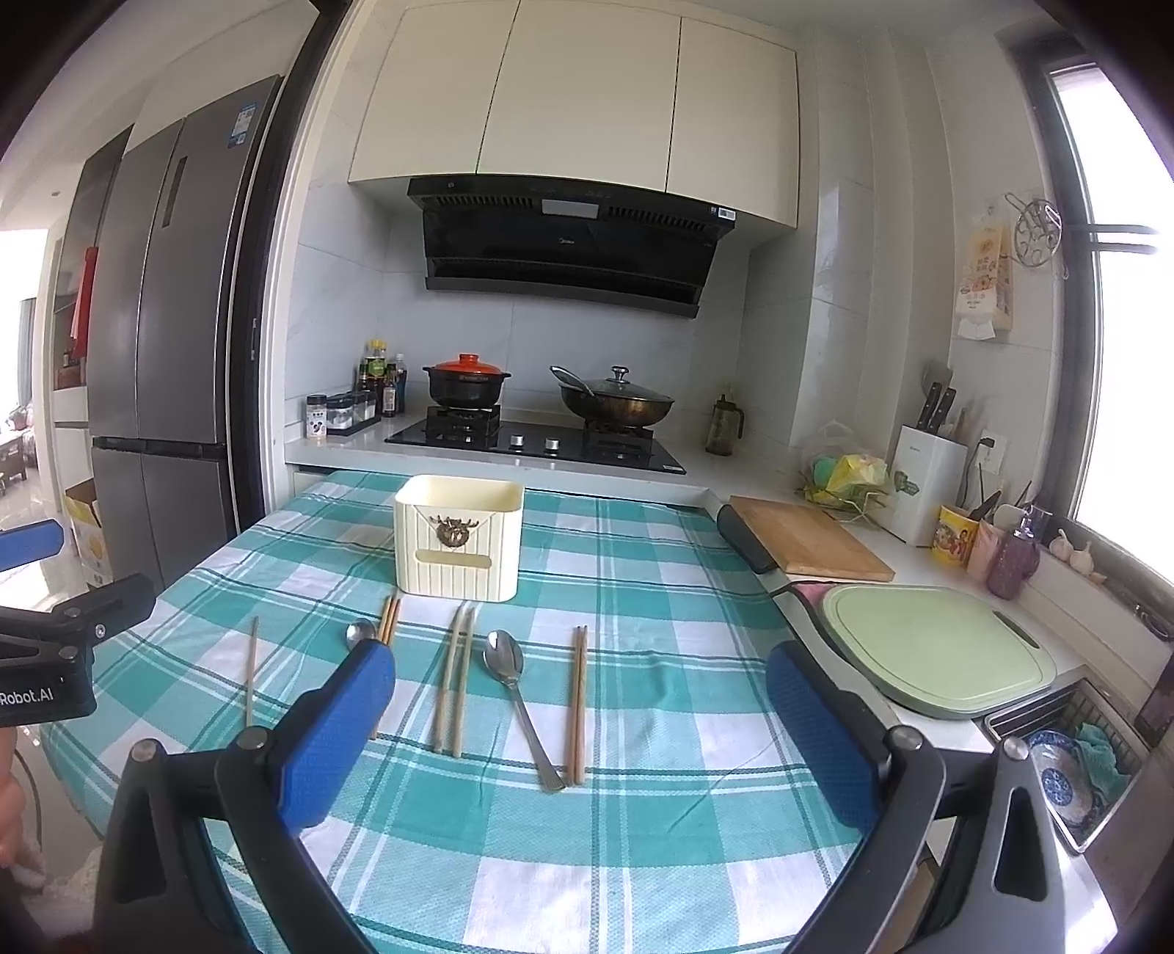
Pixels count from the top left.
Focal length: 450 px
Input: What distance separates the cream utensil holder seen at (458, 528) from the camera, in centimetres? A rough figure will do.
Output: 52
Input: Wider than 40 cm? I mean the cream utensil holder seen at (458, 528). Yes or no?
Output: No
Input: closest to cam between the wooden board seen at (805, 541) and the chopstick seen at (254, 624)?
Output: chopstick
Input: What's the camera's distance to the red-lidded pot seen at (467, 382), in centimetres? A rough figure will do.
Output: 113
